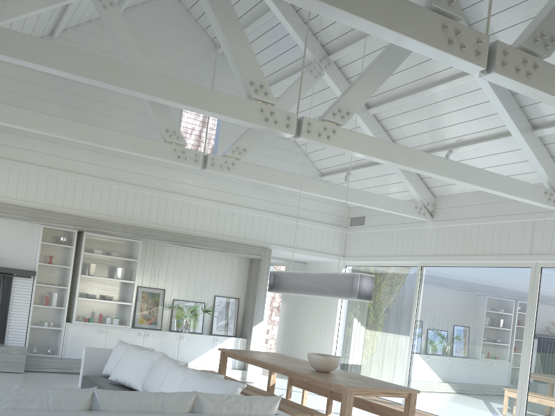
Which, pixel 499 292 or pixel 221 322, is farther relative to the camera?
pixel 221 322

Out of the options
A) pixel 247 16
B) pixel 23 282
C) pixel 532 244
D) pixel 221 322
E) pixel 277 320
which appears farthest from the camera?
pixel 277 320

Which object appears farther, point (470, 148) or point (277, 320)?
point (277, 320)

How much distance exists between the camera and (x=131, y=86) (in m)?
5.30

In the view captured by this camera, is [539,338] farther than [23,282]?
No

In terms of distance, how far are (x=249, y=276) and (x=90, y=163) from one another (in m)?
3.45

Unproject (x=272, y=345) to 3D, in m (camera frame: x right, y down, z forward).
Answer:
(-0.11, 3.39, 14.88)

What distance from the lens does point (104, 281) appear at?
1006cm

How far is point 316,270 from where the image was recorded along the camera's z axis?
1264cm

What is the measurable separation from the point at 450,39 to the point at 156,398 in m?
3.04

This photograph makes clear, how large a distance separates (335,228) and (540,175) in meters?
4.52

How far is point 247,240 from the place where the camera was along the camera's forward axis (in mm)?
10878

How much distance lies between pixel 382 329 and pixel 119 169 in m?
5.19

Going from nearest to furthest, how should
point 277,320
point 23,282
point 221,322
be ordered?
1. point 23,282
2. point 221,322
3. point 277,320

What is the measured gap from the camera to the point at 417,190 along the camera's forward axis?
988cm

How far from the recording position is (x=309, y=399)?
9528 mm

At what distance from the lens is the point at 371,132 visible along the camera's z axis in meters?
9.50

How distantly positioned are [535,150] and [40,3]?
6097 mm

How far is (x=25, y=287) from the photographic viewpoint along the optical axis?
9036 millimetres

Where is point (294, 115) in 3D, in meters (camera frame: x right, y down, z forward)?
(0.16, -0.88, 6.08)

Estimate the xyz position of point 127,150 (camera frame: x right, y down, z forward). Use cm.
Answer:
(-183, -69, 760)

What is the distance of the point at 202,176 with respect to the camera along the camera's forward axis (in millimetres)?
10558

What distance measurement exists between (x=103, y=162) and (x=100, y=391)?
623cm
